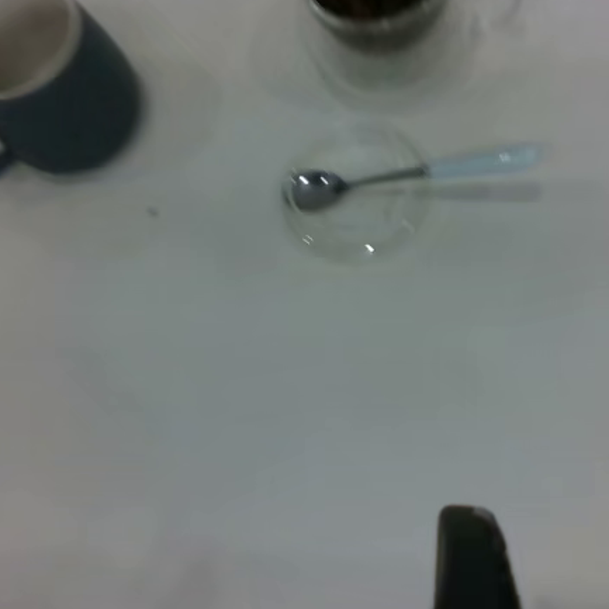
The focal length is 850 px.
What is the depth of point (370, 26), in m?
0.472
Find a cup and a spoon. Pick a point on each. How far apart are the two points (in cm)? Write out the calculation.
Cup: pixel (54, 58), depth ≈ 51.7 cm
Spoon: pixel (314, 190), depth ≈ 51.5 cm
Difference in the image plane ≈ 17.5 cm
Depth difference = 51.7 − 51.5 = 0.2 cm
Distance = √(difference in the image plane² + depth difference²) = √(17.5² + 0.2²) = 17.5 cm
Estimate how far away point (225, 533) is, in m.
0.461
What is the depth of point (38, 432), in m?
0.502
